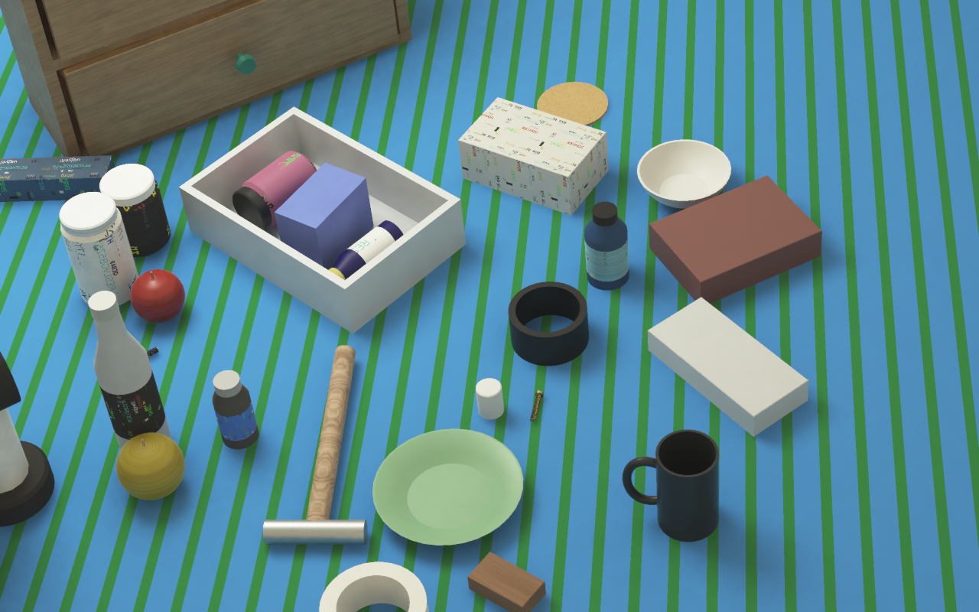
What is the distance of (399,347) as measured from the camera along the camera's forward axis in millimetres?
2312

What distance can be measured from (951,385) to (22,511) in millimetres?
1052

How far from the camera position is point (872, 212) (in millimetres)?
2414

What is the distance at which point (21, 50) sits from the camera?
2581mm

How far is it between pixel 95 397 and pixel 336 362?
29.1 centimetres

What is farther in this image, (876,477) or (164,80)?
(164,80)

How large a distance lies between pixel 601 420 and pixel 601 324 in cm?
15.3

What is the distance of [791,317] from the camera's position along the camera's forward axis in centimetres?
229.6

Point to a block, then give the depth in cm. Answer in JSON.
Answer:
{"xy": [506, 584], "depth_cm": 202.1}

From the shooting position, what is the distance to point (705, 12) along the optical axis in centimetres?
273.5

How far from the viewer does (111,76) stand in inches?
99.16

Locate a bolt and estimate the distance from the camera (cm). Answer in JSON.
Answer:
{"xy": [536, 405], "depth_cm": 221.9}

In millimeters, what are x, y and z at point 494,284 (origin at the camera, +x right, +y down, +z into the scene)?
(6, -27, 2376)

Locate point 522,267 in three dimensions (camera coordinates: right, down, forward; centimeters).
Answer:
(4.0, -4.8, 239.4)

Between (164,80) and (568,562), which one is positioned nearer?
(568,562)

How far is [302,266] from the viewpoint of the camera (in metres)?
2.33

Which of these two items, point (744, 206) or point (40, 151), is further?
point (40, 151)

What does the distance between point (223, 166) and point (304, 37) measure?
0.26 m

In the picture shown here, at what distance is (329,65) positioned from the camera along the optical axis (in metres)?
2.69
